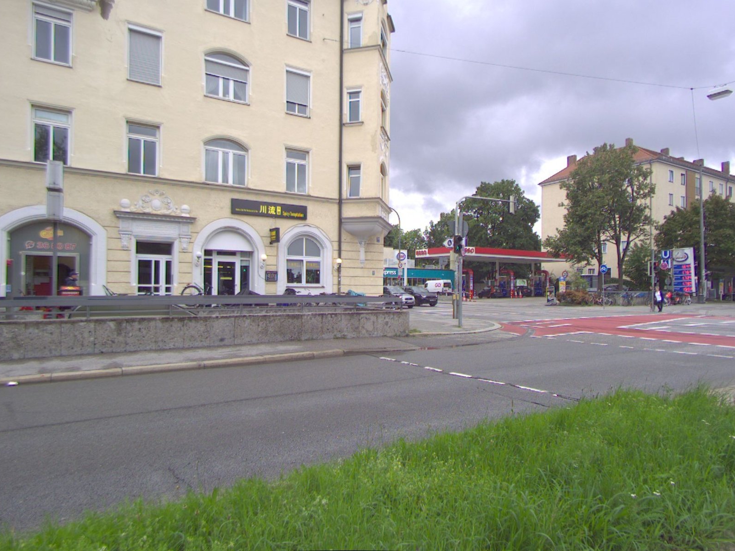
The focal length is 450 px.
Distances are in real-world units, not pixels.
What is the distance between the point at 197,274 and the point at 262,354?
10129 mm

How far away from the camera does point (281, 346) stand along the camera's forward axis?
10.1 meters

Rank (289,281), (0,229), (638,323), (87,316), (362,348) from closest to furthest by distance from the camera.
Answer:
(87,316) < (362,348) < (0,229) < (638,323) < (289,281)

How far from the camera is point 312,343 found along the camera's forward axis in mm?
10853

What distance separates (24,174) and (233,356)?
12005mm

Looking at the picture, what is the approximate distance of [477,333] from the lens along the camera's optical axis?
46.0ft

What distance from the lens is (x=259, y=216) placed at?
1963 centimetres

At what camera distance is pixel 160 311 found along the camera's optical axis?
10154 millimetres

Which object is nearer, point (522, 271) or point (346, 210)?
point (346, 210)

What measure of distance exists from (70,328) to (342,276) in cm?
1388

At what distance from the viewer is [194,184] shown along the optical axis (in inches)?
715

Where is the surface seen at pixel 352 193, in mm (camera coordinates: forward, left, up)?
(21815, 739, 3800)

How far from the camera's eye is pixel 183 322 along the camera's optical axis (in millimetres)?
10085

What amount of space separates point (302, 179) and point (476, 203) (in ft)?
196

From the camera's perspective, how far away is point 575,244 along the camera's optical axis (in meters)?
39.4

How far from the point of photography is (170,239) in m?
18.0

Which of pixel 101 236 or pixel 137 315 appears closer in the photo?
pixel 137 315

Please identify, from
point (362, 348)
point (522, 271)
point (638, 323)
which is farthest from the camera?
point (522, 271)

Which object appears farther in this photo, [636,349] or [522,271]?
[522,271]

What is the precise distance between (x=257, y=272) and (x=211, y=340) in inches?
370

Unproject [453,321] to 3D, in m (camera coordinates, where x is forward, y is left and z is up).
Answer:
(16.54, -3.08, -1.59)

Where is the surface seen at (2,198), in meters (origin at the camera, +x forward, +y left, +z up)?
(14.75, 12.28, 2.48)

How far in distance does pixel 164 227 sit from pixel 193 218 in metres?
1.14
